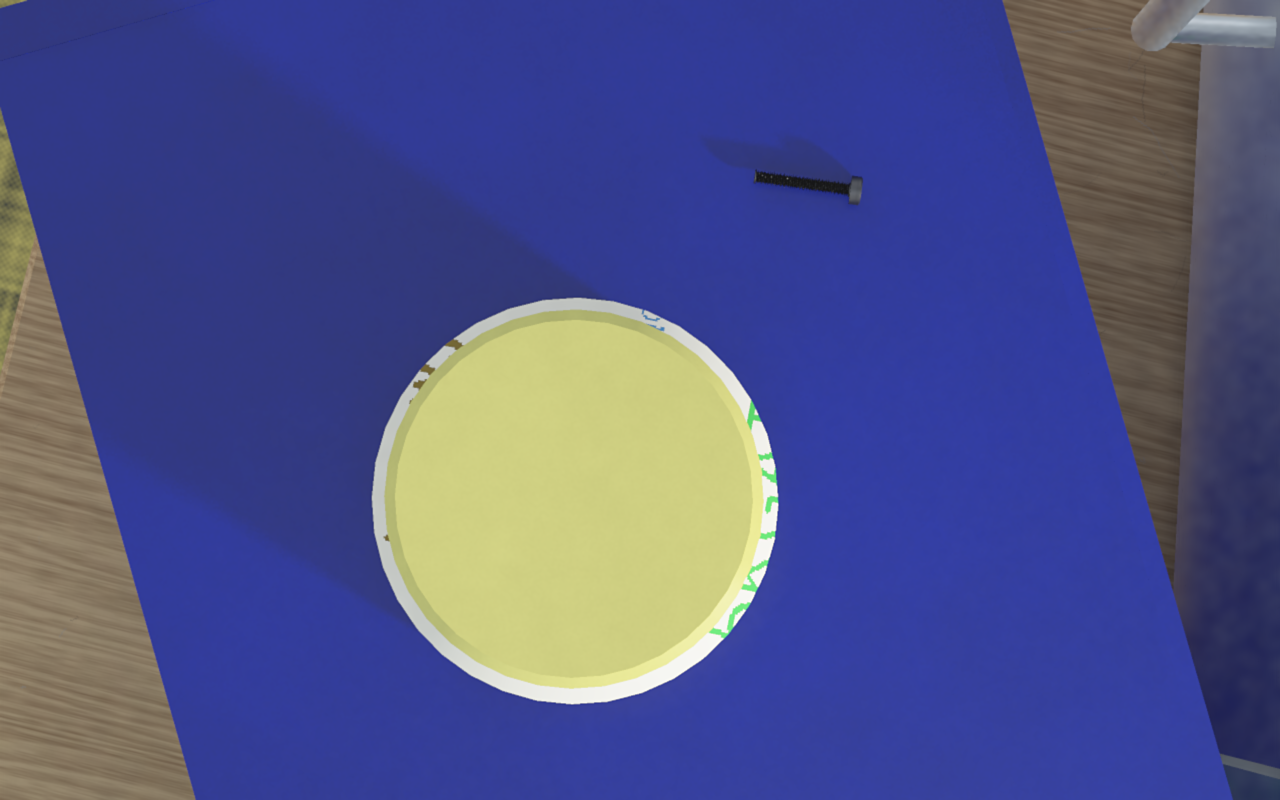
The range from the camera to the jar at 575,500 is 106.8 centimetres.
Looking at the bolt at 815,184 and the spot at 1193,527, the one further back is the spot at 1193,527.
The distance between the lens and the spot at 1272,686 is 142.6 centimetres.
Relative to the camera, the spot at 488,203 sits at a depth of 117.2 centimetres.
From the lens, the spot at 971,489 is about 117.1 centimetres away.
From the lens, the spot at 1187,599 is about 165.6 centimetres away.
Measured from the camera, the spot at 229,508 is 117.0 centimetres away.
